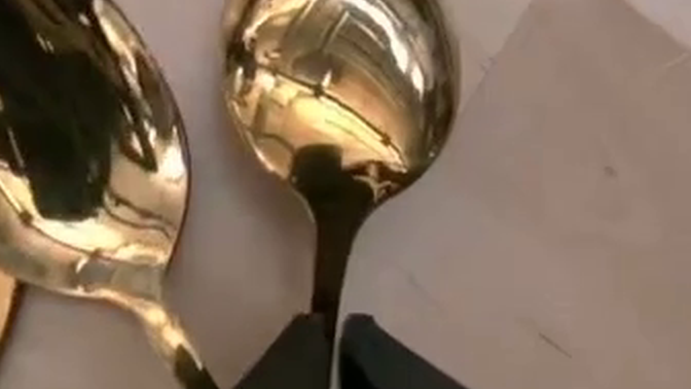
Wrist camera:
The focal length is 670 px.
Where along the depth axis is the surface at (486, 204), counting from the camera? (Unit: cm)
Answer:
13.2
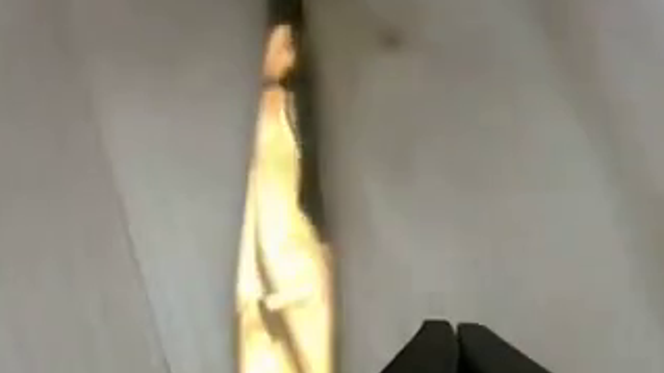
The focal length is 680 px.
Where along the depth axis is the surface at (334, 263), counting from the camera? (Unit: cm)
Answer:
13.2
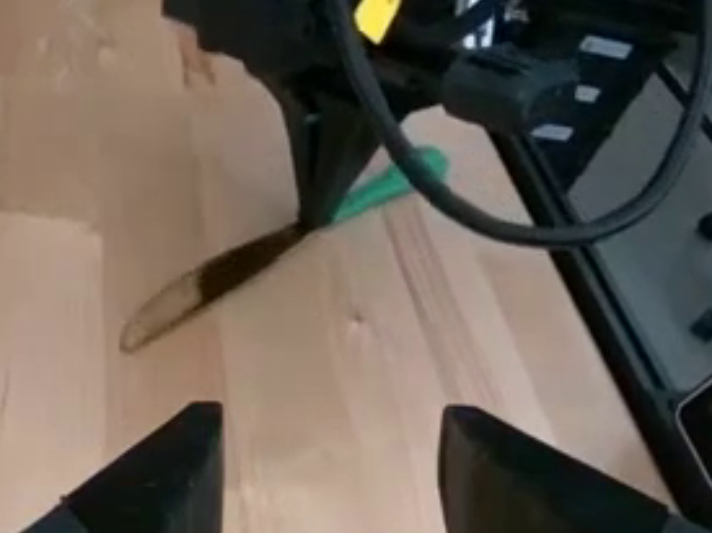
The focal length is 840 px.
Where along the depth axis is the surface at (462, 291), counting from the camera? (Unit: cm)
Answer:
40.7
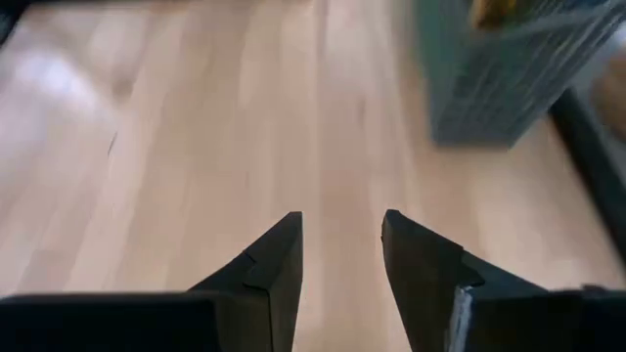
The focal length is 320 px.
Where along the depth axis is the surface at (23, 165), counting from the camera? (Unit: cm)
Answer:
37.3
